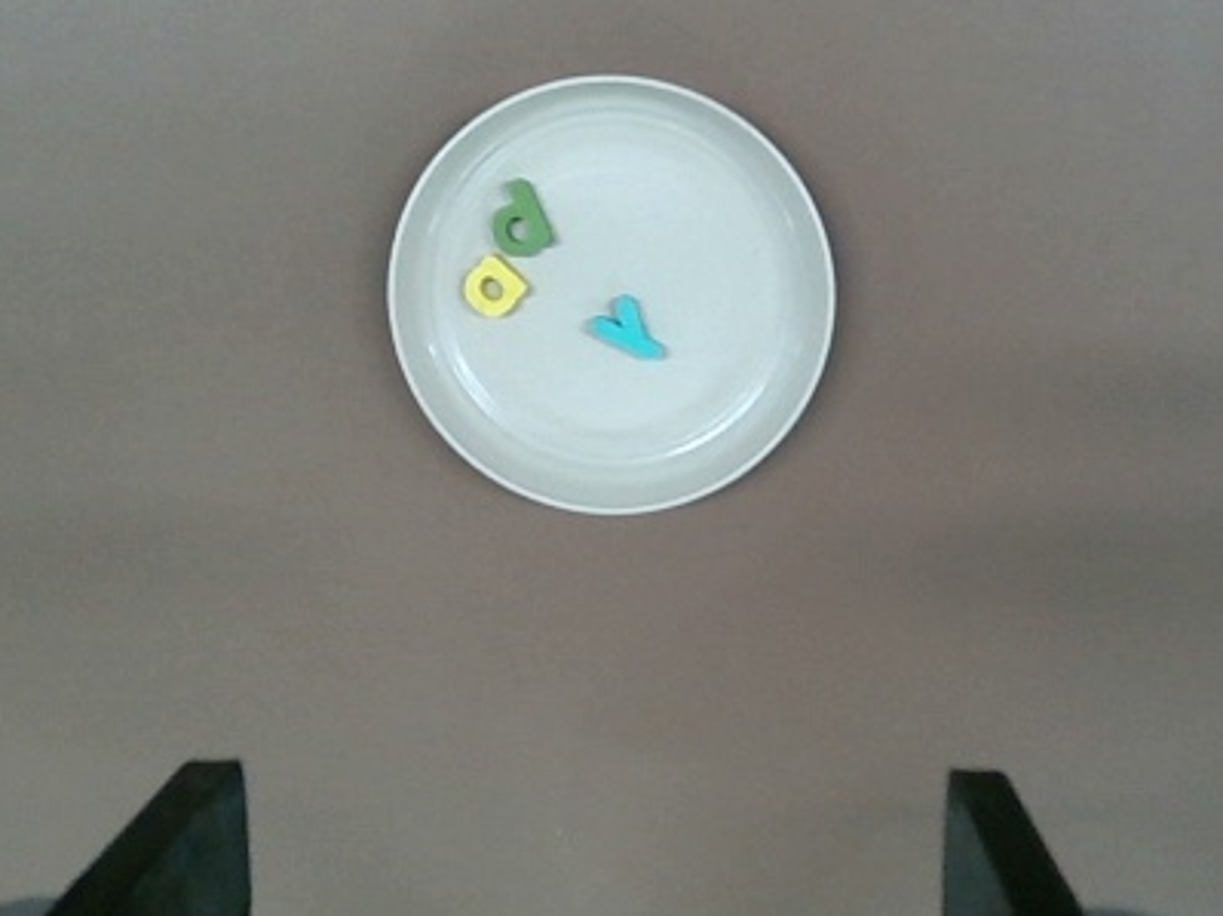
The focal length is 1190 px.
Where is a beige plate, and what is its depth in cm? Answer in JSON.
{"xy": [694, 445], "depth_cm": 55.7}
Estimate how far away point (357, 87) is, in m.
0.530
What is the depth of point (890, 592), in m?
0.584
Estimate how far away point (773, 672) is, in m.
0.593
